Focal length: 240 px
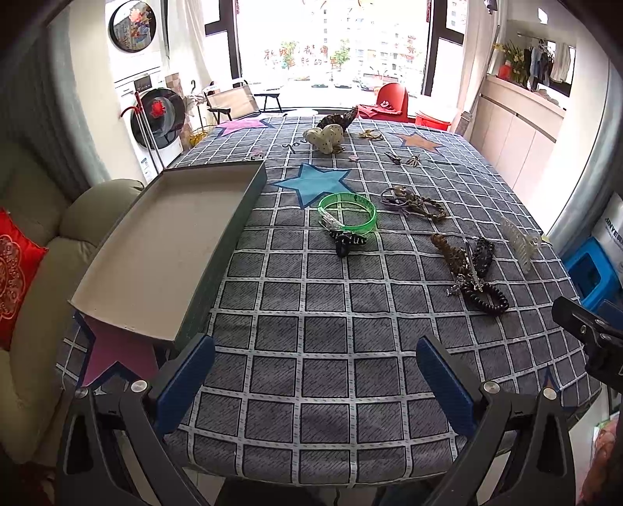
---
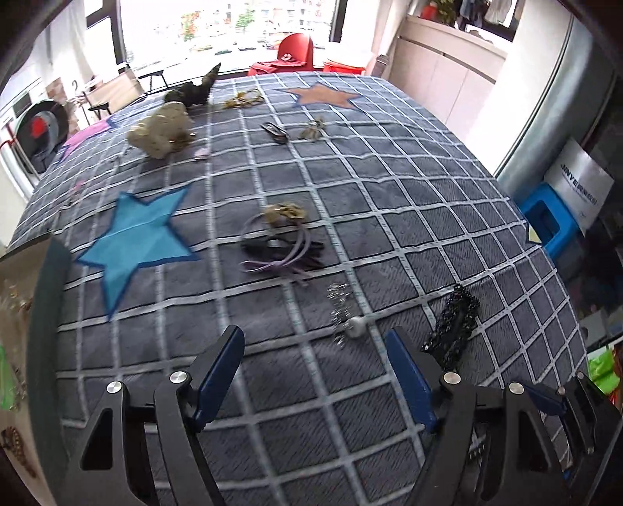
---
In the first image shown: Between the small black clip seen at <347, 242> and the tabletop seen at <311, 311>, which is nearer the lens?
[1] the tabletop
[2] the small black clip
1

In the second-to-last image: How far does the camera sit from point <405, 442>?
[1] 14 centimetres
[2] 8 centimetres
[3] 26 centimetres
1

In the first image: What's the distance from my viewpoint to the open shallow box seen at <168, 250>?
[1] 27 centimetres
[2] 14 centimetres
1

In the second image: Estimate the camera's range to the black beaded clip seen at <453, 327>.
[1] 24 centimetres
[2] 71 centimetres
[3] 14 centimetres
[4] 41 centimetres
3

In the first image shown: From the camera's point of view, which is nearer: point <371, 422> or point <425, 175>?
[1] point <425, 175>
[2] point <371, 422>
2

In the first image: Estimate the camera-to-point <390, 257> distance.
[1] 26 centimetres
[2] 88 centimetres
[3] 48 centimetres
1

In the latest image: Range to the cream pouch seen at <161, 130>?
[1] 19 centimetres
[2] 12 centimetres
1

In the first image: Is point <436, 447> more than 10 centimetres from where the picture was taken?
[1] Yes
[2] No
1

